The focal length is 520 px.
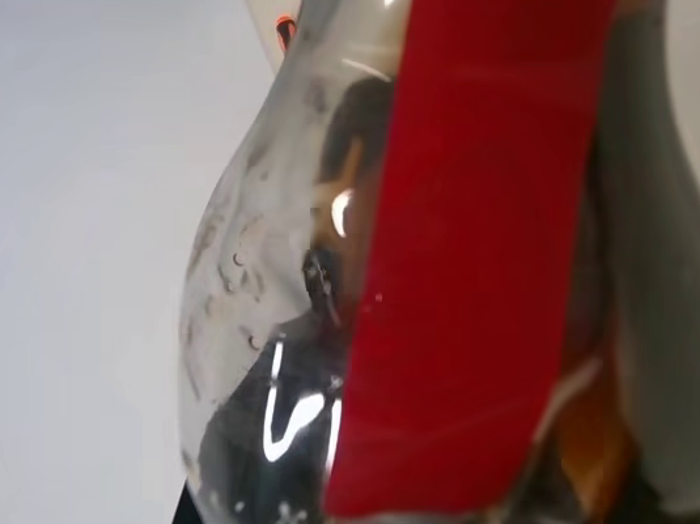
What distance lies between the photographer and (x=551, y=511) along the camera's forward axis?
60 mm

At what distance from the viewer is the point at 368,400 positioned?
73 millimetres

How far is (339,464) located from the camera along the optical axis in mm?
63

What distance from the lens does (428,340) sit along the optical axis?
0.324ft

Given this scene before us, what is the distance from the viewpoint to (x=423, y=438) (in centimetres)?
7.0

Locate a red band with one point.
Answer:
(483, 284)

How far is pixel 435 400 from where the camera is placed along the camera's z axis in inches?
3.19

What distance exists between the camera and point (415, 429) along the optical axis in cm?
7.2

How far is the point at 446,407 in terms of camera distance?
8.0 centimetres
